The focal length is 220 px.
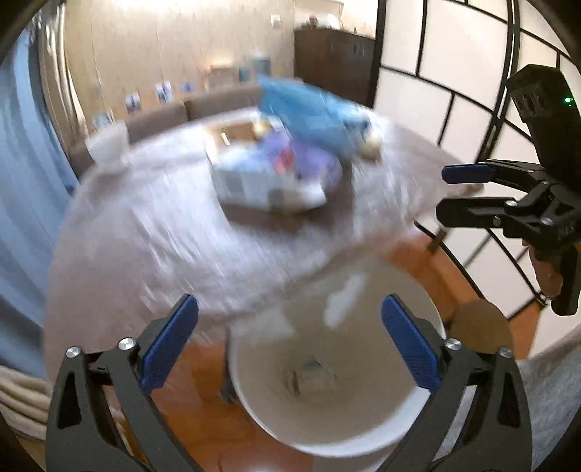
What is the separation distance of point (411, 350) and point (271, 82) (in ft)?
1.013

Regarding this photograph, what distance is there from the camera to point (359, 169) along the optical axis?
270mm

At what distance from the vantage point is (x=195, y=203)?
0.223 metres

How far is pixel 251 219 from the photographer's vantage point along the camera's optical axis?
20.7 centimetres

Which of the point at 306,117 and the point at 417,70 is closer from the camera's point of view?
the point at 306,117

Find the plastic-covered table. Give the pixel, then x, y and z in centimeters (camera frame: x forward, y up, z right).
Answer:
[145, 232], at (19.6, 0.6, -14.5)

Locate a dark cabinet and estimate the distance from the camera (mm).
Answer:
[334,62], 1327 mm

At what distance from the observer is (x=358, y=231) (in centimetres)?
19.9

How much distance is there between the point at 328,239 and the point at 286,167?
0.073 metres

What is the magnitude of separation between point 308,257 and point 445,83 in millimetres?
1125

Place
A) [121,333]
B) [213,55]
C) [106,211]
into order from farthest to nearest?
1. [213,55]
2. [106,211]
3. [121,333]

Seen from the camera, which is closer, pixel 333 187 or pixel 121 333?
pixel 121 333

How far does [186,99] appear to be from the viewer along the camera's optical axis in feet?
3.936

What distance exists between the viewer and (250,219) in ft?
0.679

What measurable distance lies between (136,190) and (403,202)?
13.17 inches

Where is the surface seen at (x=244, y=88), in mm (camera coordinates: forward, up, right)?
(1316, 1069, -307)

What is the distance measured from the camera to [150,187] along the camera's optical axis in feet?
0.815

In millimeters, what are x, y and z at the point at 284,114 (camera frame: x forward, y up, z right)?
(245, 152, -4)

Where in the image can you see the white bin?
(254,403)

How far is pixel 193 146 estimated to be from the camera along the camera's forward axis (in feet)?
1.049
